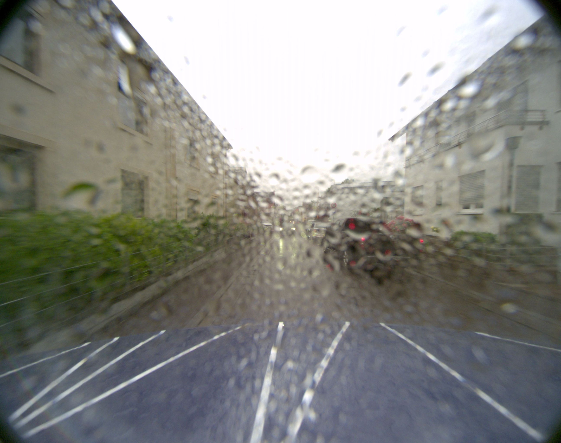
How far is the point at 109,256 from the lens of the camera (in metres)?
3.12

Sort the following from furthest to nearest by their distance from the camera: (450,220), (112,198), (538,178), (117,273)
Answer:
(450,220) → (538,178) → (112,198) → (117,273)

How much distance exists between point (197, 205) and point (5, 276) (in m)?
8.08

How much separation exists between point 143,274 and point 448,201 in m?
10.7

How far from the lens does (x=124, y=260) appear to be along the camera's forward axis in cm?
339

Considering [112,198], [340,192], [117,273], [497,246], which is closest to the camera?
[117,273]

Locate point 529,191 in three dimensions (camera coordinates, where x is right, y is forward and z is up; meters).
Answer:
(7.67, 6.10, 0.99)

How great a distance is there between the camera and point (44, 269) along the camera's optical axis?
2269mm

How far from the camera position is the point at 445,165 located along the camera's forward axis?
27.3ft

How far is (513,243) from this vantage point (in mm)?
5467

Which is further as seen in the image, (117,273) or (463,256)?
(463,256)

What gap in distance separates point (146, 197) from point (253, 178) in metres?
18.4

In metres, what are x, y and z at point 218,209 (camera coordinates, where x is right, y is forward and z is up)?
(-4.08, 12.67, 0.93)

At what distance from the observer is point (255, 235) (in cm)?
1818

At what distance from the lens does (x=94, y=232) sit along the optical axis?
3085 millimetres

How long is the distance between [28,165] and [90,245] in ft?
8.46

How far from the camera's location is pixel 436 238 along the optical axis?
8887 mm

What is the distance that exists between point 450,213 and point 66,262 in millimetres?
11148

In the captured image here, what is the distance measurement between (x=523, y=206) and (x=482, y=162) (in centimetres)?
177

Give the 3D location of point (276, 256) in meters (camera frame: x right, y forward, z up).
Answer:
(-0.22, 9.29, -1.56)

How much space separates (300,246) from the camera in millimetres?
12658

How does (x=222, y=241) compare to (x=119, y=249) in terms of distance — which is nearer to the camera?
(x=119, y=249)

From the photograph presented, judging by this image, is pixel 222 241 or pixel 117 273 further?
pixel 222 241
